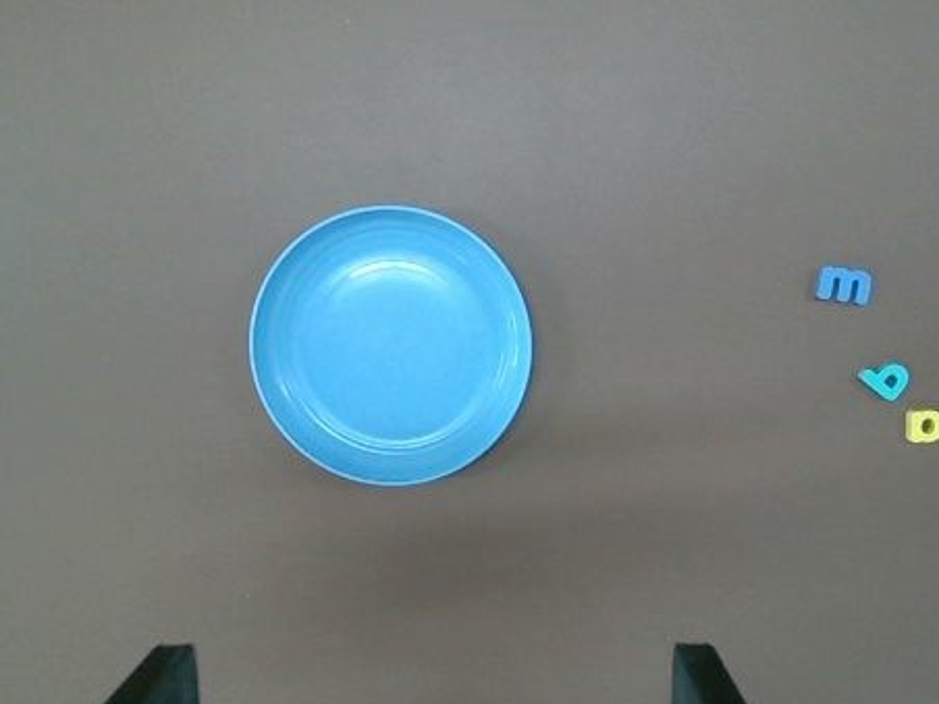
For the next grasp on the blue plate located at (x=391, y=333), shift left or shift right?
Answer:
Left.
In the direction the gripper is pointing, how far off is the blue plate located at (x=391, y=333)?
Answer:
423 mm.
